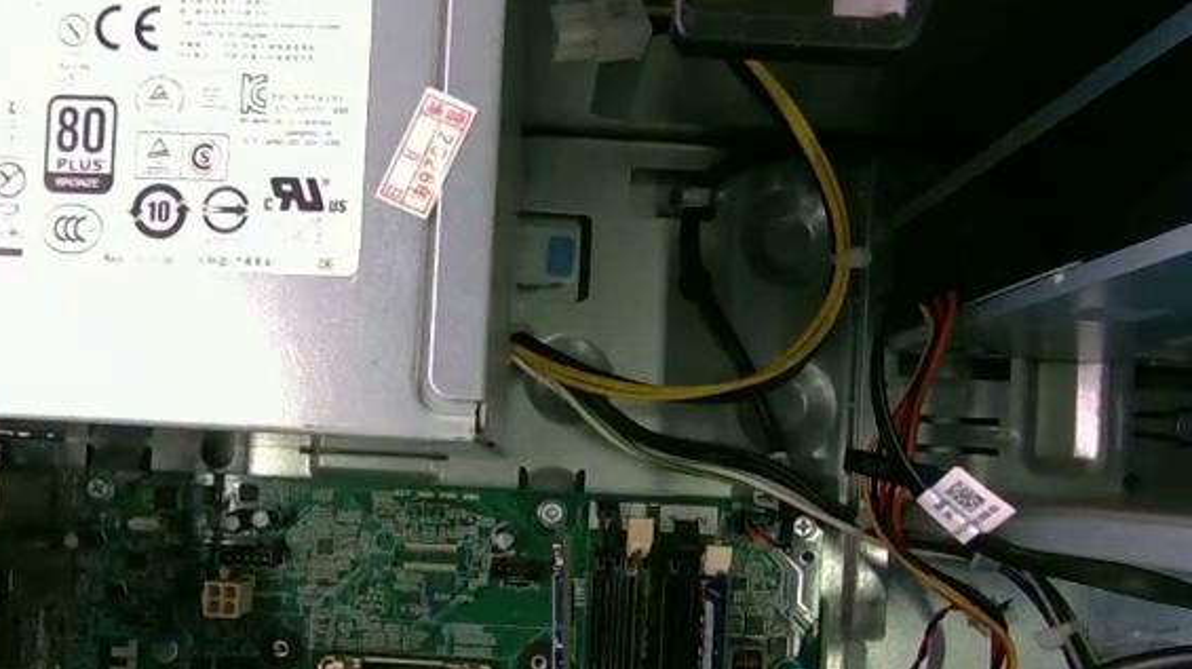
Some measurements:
When the big white rating label located at [93, 136] and the white tag located at [965, 507] are compared by distance to the camera, the closer is the big white rating label.
The z-distance from the camera to the power supply located at [441, 304] is 101 millimeters.
The range from the camera to the red-and-white sticker located at [429, 150] is 101 millimeters.
